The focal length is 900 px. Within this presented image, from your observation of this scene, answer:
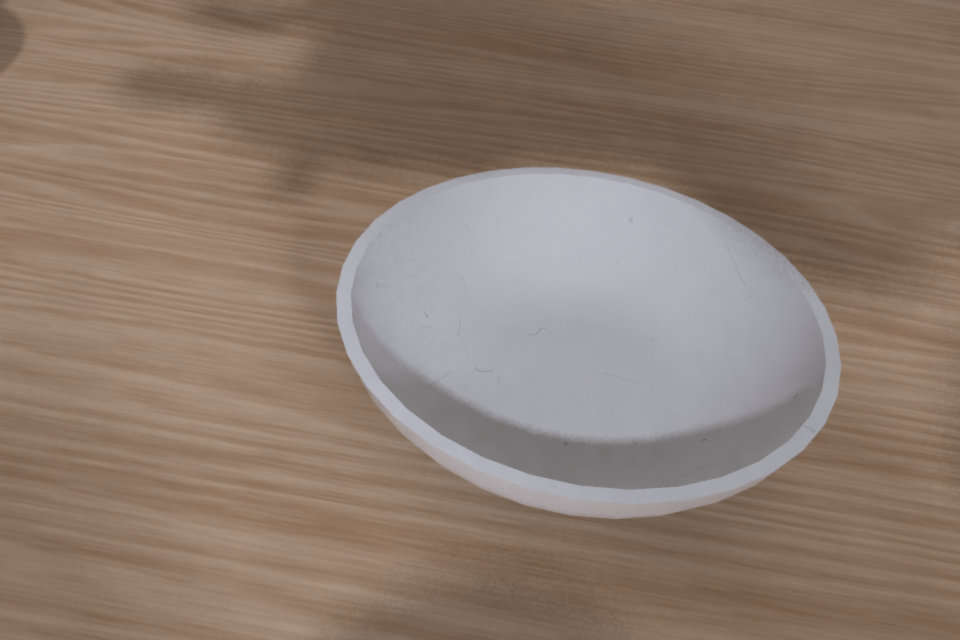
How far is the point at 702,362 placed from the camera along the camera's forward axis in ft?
0.695

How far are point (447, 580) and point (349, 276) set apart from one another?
0.215 feet

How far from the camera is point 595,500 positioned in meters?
0.151

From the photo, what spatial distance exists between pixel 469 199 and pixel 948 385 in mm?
127

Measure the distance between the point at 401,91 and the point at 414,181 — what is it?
5.7 cm

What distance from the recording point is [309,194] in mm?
260

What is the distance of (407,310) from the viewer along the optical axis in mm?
208

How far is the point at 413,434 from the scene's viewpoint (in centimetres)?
16.1

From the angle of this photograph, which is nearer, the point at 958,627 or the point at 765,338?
the point at 958,627

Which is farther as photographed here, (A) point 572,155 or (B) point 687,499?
(A) point 572,155

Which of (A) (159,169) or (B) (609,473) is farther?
(A) (159,169)

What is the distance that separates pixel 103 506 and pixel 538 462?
0.284ft

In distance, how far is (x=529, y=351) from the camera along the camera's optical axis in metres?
0.212

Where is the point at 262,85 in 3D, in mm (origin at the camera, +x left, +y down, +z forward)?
(74, -80, 306)

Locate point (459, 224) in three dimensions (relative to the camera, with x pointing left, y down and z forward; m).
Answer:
(0.005, -0.024, 0.223)

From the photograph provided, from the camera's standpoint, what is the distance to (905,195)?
11.40 inches

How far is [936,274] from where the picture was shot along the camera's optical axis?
25.8 centimetres

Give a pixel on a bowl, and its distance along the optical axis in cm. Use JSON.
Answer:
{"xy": [587, 341], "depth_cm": 21.7}
